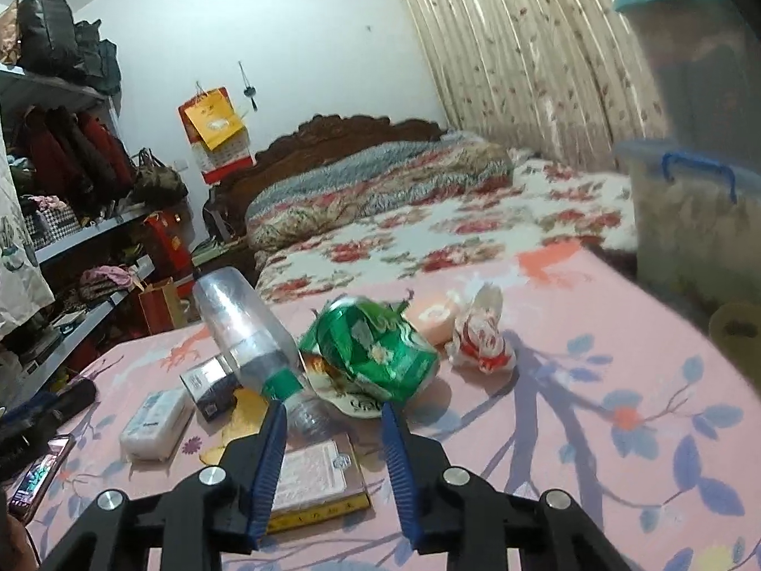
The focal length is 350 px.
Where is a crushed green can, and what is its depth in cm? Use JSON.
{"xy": [366, 338], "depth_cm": 29.1}
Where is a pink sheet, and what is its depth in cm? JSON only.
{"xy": [624, 411], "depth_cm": 20.2}
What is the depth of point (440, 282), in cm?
54.4
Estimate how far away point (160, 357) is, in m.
0.607
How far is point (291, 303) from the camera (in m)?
0.649
